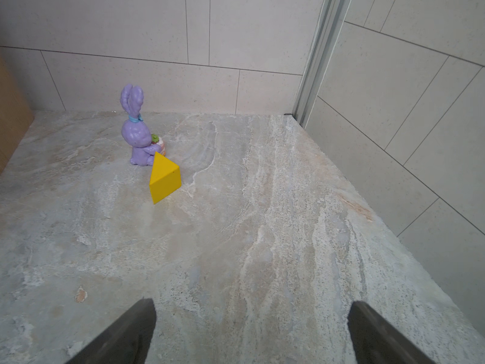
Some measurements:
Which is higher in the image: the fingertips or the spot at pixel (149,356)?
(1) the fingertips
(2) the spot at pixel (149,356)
1
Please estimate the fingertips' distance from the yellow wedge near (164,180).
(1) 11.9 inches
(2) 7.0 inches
2
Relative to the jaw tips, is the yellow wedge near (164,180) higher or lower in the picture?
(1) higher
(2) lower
1
